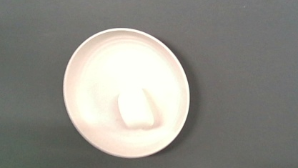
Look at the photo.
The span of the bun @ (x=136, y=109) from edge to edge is five centimetres.
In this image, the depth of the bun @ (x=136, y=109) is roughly forty-two centimetres.
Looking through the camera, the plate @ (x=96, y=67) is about forty-two centimetres away.
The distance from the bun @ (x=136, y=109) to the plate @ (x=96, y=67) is nine centimetres.
